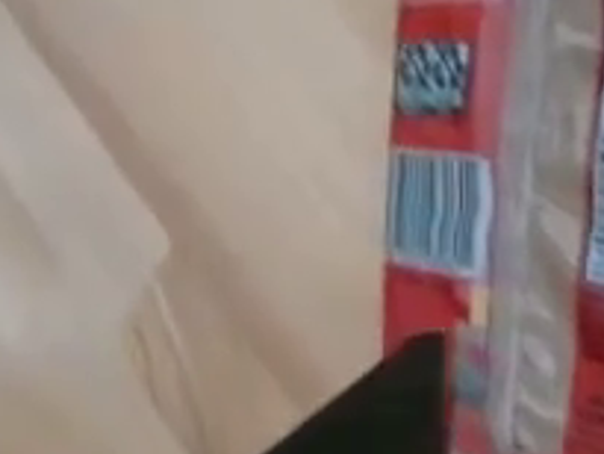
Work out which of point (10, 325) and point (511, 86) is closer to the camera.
point (511, 86)
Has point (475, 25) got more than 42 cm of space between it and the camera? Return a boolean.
false
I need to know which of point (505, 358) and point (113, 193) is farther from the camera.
point (113, 193)
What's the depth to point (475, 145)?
approximately 21.2 cm
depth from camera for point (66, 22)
approximately 33.5 cm
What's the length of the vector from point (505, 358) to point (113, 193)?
approximately 15.9 cm
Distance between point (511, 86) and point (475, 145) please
approximately 1.6 cm
